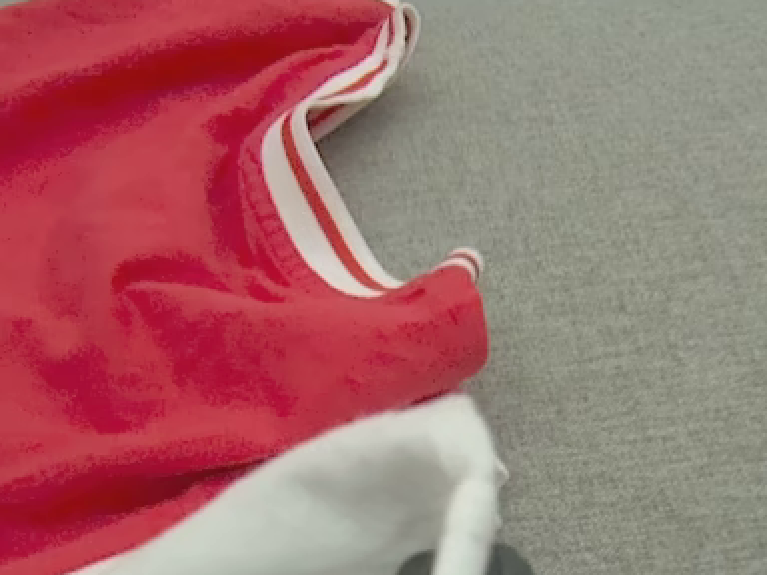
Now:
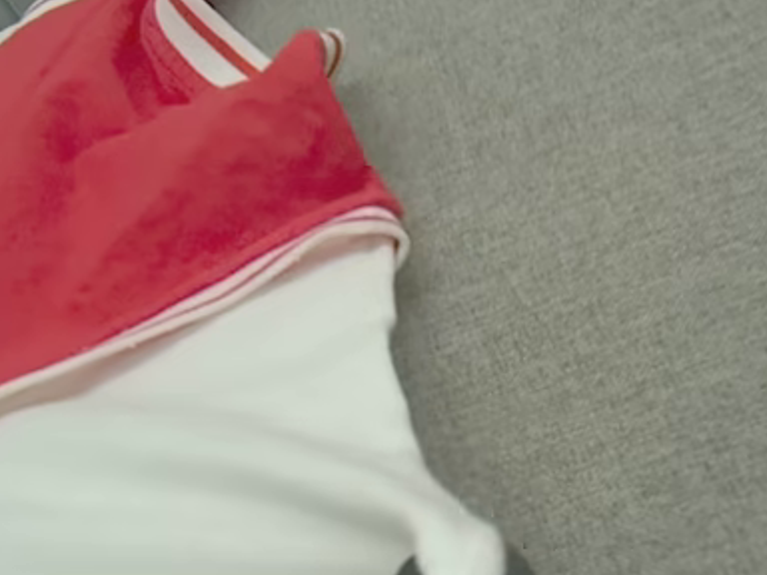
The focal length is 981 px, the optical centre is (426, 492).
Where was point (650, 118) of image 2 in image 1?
[533, 393]
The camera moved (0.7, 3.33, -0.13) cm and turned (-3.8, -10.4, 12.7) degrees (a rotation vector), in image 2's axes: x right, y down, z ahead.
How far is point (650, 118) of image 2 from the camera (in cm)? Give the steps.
Same point in image 1: (533, 393)
Lens distortion: small
Corrected for the turn = (533, 393) rotated by (3.8, 10.4, -12.7) degrees = (686, 280)
Parallax in y = 280 - 118 = 162 px
Pixels from centre = 280 - 492 = -212 px
Depth = (focal length × move down - pixels from centre × move ahead) / parallax = (981 × 3.33 - (-212) × (-0.13)) / 162 = (3266.73 - 27.56) / 162 = 3239.17 / 162 = 20.0 cm
